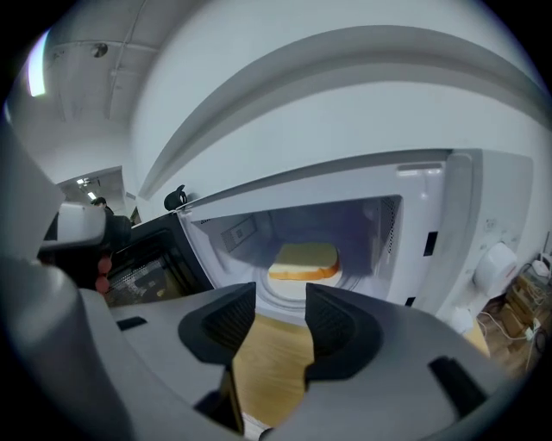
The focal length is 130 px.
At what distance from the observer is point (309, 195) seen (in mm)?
103

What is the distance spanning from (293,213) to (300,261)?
0.553 ft

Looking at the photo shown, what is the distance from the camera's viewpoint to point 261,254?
0.374 m

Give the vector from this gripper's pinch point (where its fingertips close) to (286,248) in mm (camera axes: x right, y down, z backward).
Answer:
(29, 17, -208)

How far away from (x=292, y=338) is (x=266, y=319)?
69 mm

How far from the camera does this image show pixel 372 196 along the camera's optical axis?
0.081 m

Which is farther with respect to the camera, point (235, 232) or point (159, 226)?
point (235, 232)

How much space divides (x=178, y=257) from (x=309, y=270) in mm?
237

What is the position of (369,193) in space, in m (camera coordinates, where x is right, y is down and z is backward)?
(0.066, -0.019, -0.081)

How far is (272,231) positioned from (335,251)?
0.764 feet

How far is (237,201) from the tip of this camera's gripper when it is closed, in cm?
8.8

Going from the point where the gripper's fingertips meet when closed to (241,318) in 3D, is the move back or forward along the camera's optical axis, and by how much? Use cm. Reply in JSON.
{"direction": "back", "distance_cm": 3.2}

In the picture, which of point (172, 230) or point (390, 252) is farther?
point (172, 230)

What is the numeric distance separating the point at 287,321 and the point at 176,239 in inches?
9.62

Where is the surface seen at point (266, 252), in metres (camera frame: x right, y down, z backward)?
(-0.035, 0.100, -0.384)

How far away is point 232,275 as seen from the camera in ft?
0.932

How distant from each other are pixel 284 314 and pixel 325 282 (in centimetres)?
9.3

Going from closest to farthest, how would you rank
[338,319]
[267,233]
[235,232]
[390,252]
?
[338,319] < [390,252] < [235,232] < [267,233]

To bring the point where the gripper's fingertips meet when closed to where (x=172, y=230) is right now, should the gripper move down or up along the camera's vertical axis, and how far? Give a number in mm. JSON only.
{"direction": "up", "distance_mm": 35}

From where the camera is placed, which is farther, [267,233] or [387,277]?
[267,233]

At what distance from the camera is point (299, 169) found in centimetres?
9.9

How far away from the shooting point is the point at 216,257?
25.4cm

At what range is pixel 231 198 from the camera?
142mm

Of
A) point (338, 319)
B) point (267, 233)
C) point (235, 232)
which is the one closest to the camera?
point (338, 319)

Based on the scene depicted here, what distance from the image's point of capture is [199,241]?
221 mm

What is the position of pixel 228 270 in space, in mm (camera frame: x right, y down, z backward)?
(-113, 117, -282)

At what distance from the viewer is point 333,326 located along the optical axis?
0.216 ft
